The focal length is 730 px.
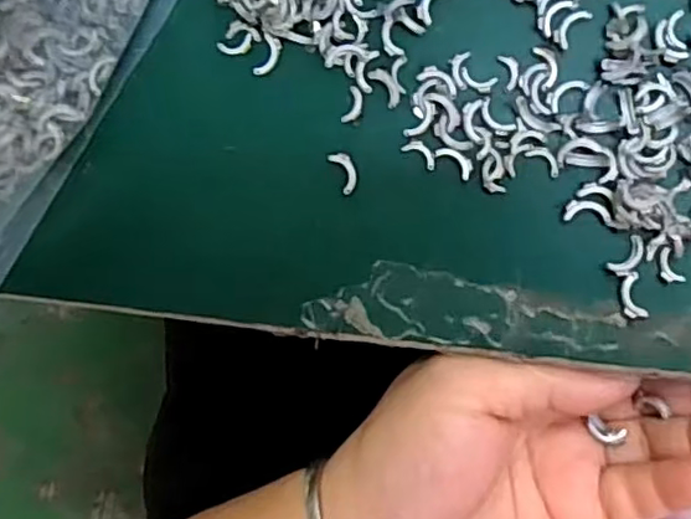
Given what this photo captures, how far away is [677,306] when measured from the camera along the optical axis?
0.697 ft

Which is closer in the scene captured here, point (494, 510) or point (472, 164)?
point (472, 164)

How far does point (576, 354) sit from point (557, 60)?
0.286ft

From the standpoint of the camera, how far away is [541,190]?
214 millimetres

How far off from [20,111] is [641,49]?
18.8 cm

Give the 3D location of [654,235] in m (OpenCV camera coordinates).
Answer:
(0.089, -0.008, 0.209)

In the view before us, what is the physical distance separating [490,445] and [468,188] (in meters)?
0.077

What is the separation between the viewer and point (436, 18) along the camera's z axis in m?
0.213

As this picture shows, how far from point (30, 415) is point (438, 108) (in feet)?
3.607

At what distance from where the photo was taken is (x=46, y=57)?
8.50 inches

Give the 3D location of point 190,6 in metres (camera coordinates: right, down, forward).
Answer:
(-0.049, -0.081, 0.224)

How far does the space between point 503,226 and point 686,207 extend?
52 mm

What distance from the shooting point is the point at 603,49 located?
20.6 cm

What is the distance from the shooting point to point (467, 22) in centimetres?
21.2

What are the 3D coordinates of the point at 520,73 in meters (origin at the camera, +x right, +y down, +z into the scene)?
(0.052, -0.055, 0.211)

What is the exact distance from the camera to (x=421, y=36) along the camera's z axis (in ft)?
0.704

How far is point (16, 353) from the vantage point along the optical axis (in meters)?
1.112

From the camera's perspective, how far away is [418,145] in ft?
0.716

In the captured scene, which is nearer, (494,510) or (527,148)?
(527,148)

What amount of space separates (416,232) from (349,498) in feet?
0.275
